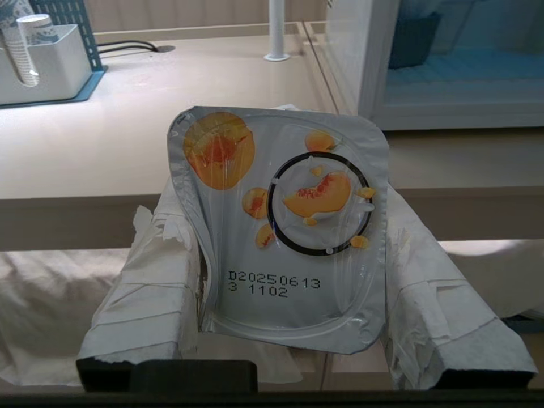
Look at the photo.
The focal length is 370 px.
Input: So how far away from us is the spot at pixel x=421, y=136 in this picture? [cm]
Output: 54.3 cm
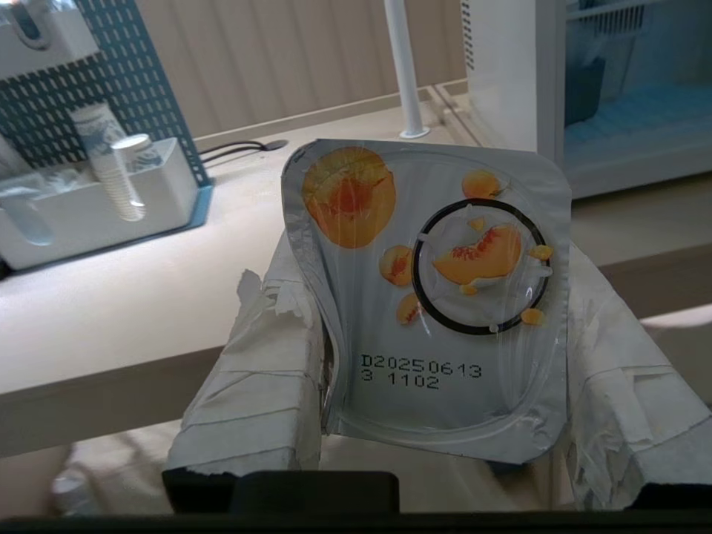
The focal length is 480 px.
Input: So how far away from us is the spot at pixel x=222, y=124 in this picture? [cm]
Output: 107.7 cm
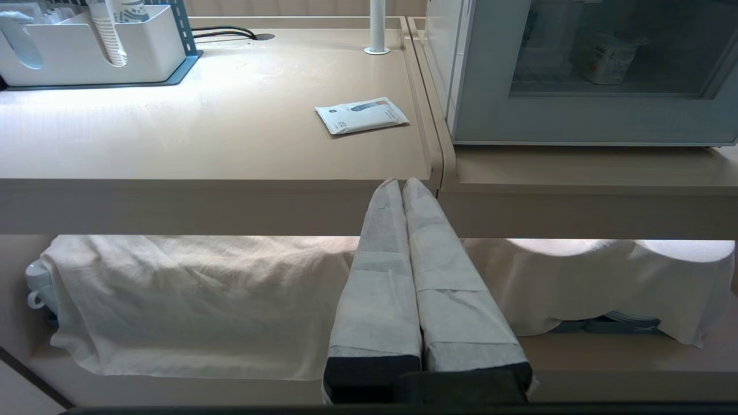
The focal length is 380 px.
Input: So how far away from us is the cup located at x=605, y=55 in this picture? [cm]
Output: 42.8 cm
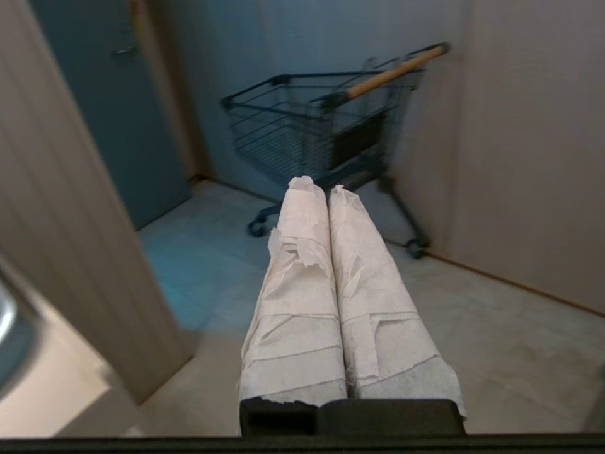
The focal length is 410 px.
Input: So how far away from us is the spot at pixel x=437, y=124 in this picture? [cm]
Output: 151.8 cm
